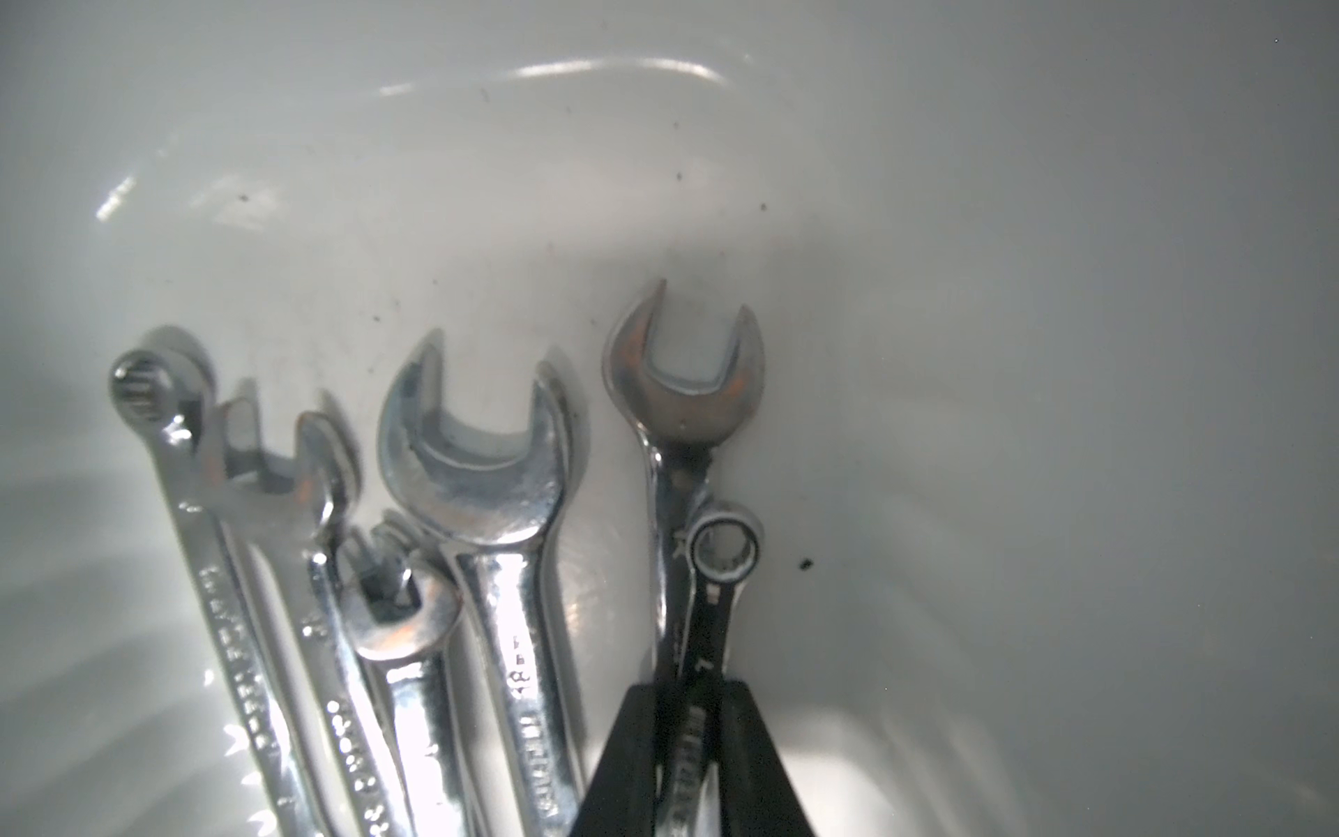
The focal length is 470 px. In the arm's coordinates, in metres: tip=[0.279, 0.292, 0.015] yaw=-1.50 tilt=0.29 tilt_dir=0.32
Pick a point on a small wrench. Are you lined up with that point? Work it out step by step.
Small wrench: at (402, 646)
Where the gripper would land: (677, 699)
Error right in the image ≈ -0.054 m
Error up in the image ≈ 0.011 m
Image right, in the arm's axes = (cos(yaw), sin(yaw)) = (cos(-1.50), sin(-1.50)) = (0.071, -0.997)
Image up, in the arm's axes = (-sin(yaw), cos(yaw)) = (0.997, 0.071)
Move = error right × image right + error up × image up = -0.054 × (0.071, -0.997) + 0.011 × (0.997, 0.071) = (0.007, 0.055) m
Target = tip + move = (0.279, 0.292) + (0.007, 0.055) = (0.286, 0.347) m
Length of the move = √(0.007² + 0.055²) = 0.055 m
Lined up (within 0.02 m)? 0.055 ≥ 0.02, so no
